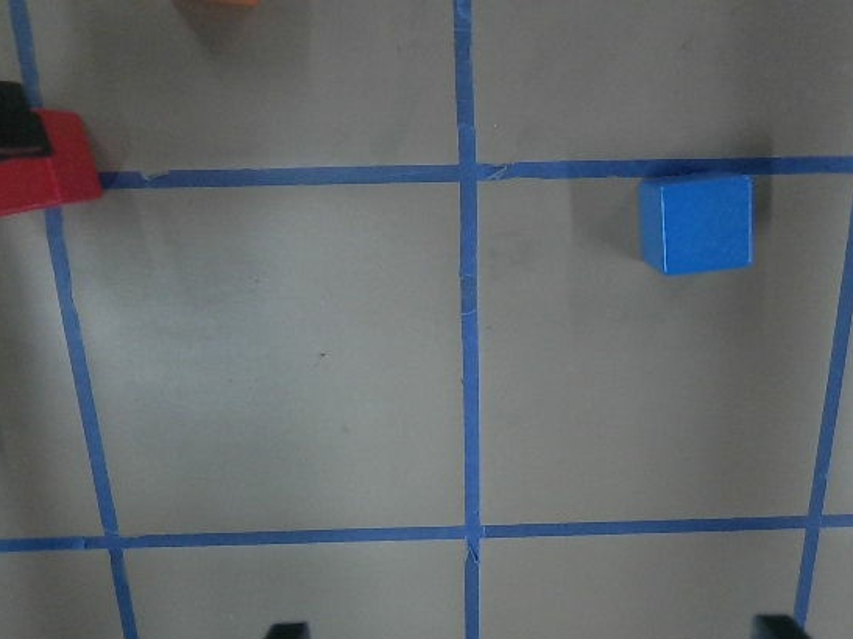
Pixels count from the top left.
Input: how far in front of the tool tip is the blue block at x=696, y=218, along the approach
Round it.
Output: ~24 centimetres
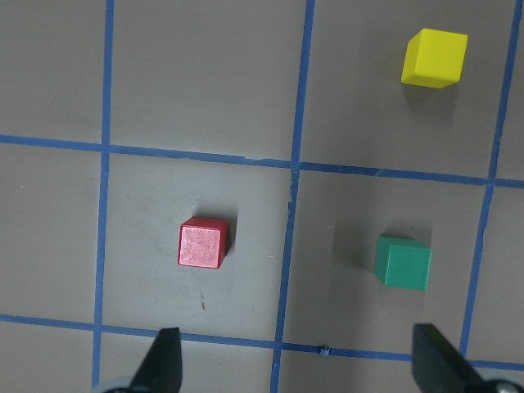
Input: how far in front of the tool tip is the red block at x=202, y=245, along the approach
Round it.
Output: ~27 centimetres
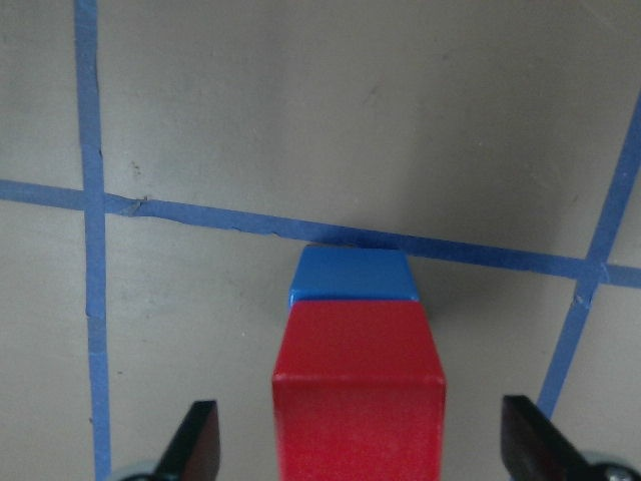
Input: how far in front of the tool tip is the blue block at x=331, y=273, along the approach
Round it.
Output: ~3 centimetres
